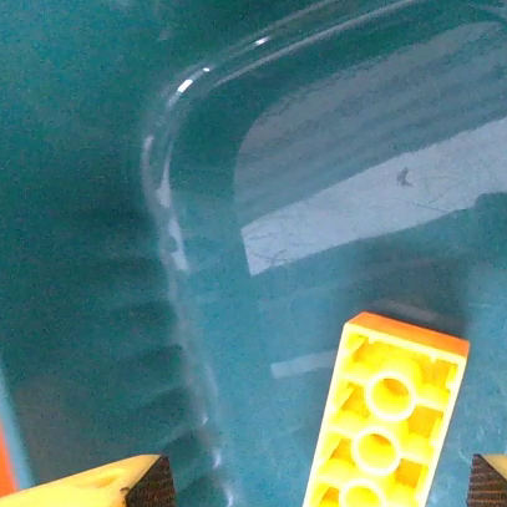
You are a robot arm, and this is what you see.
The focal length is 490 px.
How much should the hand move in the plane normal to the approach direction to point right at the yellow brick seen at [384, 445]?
To center the yellow brick seen at [384, 445] on the tool axis, the gripper moves 1.8 centimetres to the right and 2.5 centimetres down.

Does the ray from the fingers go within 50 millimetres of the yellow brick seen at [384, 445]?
Yes.

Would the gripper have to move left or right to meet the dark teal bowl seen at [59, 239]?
Relative to the gripper, the dark teal bowl seen at [59, 239] is on the left.

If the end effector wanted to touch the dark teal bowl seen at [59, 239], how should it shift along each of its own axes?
In the gripper frame, the offset from the fingertips to the dark teal bowl seen at [59, 239] is 7.4 centimetres to the left, 2.6 centimetres up and 6.3 centimetres forward.

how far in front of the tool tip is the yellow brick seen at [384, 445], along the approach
The yellow brick seen at [384, 445] lies ahead of the gripper tips, along the gripper axis, by 3.6 centimetres.

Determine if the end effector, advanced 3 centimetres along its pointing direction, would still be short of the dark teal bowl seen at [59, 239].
Yes.

